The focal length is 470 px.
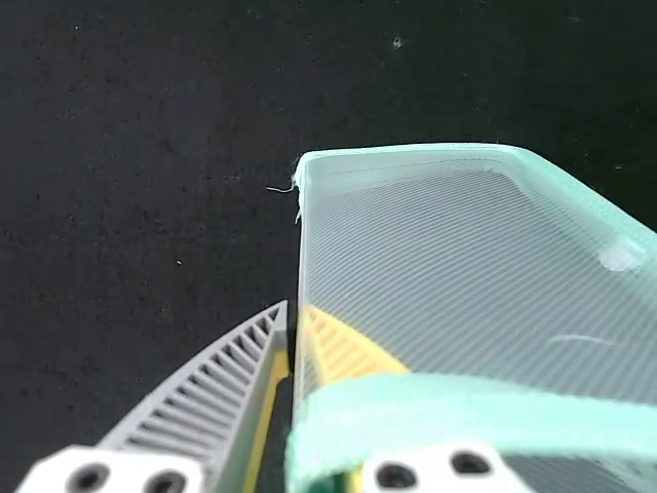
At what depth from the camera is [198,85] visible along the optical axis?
263mm

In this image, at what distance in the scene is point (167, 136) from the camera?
0.262 m

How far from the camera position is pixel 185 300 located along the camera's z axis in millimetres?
254

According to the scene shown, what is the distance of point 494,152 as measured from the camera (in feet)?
0.696

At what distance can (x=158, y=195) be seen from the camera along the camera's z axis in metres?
0.260

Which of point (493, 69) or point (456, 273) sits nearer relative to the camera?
point (456, 273)

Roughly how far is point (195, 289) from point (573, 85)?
9.01 inches

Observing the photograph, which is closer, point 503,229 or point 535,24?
point 503,229

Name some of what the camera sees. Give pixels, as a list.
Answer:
- teal mesh pouch [441, 268]

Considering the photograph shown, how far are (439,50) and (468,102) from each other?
32 mm

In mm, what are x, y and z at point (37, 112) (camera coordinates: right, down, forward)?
(-161, -74, 269)

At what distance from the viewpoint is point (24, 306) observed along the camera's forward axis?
260 millimetres

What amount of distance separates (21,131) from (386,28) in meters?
0.215

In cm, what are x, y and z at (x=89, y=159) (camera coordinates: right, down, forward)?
(-12.9, -4.6, 26.5)

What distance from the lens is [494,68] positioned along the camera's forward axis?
0.251 m

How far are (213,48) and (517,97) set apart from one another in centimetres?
16.9

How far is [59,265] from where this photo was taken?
26.1 centimetres
